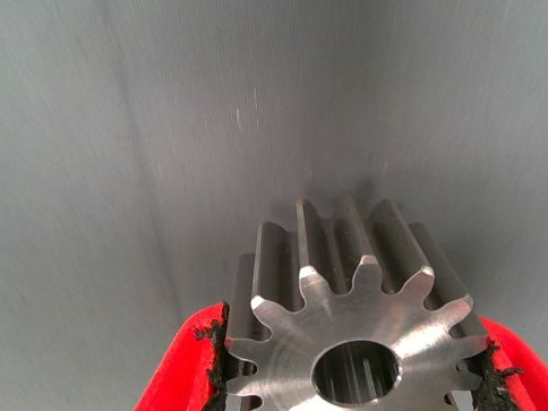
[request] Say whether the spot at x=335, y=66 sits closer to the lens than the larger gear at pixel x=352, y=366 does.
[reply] Nope.
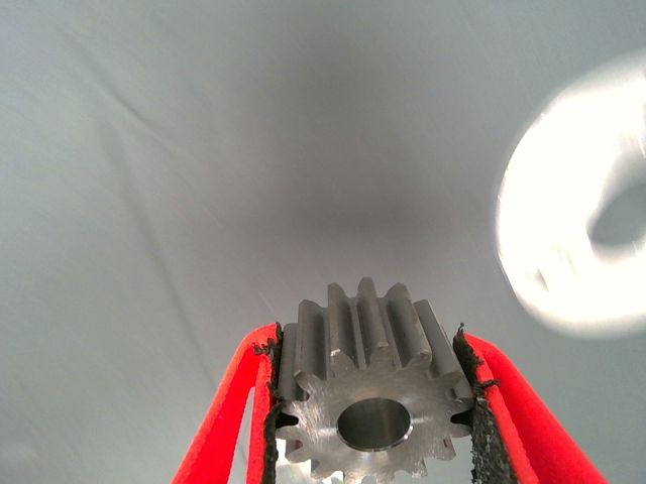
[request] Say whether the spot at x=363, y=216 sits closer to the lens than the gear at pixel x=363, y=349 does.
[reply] Nope.
